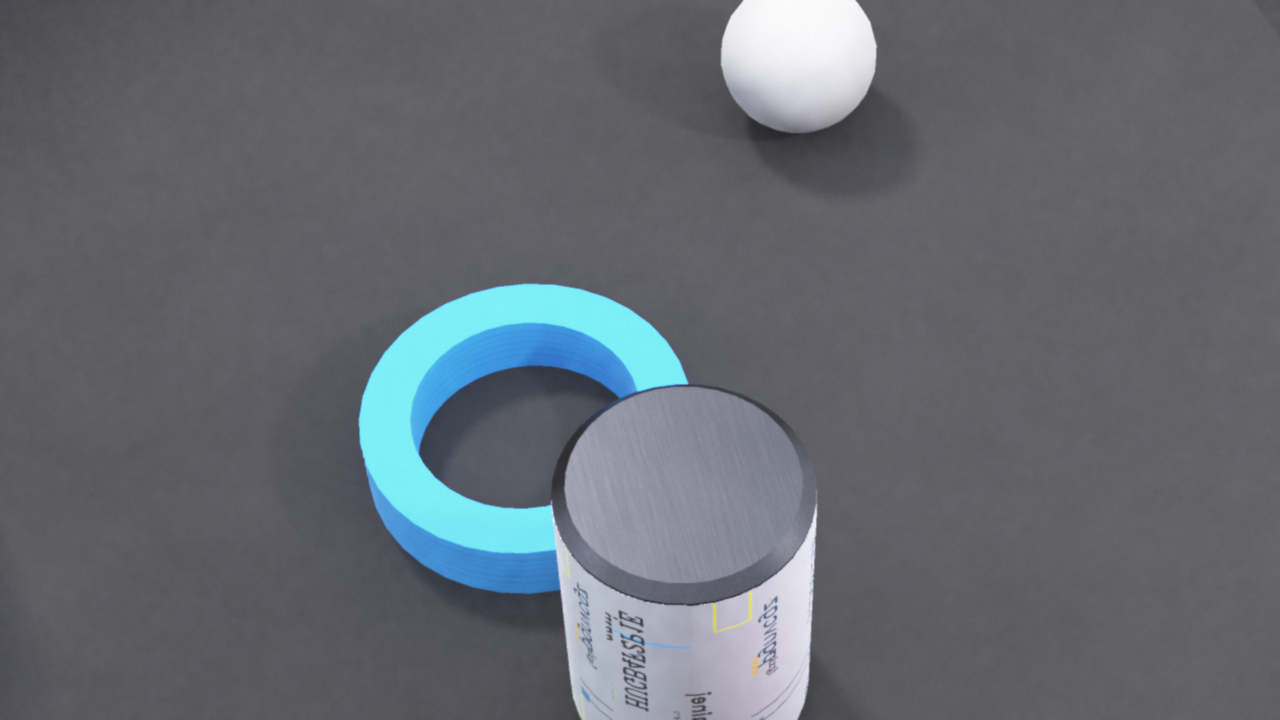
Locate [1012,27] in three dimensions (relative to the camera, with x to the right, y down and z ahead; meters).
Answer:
(0.144, -0.128, 0.913)

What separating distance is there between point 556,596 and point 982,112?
0.854 feet

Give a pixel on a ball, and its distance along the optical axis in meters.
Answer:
(798, 61), 0.841 meters

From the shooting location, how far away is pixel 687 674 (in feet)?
2.187

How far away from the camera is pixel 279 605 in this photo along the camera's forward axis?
76.5 cm

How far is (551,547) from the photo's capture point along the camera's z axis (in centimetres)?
74.7

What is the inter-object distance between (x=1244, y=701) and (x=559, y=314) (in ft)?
0.840

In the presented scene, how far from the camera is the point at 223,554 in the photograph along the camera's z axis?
778 mm

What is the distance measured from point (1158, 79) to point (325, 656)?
1.259 ft

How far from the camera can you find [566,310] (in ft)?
2.640

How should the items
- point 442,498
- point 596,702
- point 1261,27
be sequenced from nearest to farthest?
point 596,702, point 442,498, point 1261,27

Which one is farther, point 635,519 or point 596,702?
point 596,702

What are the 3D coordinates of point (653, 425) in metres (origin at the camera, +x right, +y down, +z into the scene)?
(0.004, 0.018, 0.668)

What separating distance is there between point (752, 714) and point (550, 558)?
0.092 m

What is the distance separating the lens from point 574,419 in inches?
31.75

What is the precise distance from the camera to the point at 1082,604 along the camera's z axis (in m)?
0.756

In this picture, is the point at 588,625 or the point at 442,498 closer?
the point at 588,625

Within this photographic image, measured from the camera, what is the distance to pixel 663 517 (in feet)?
2.129
